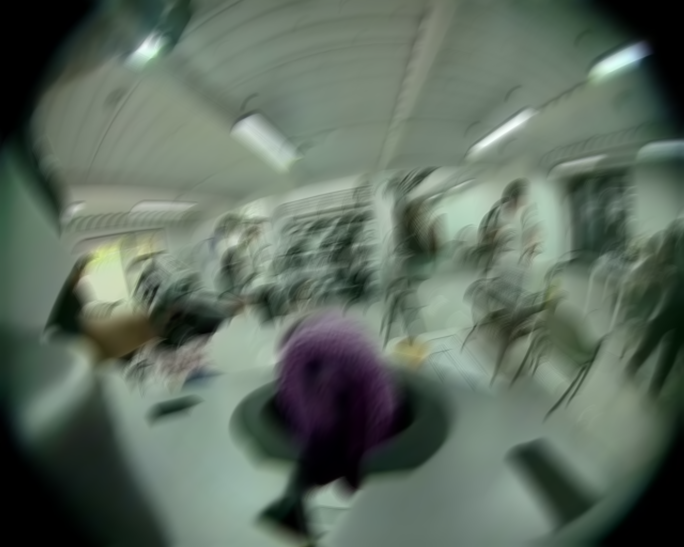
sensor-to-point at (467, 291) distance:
9.1 ft
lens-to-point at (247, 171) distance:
8.6 ft
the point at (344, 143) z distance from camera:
8.1 ft
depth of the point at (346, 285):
10.5 ft
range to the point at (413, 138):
7.8 ft
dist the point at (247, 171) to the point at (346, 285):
10.1 ft
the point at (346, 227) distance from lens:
11.2 ft
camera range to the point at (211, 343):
8.0 ft
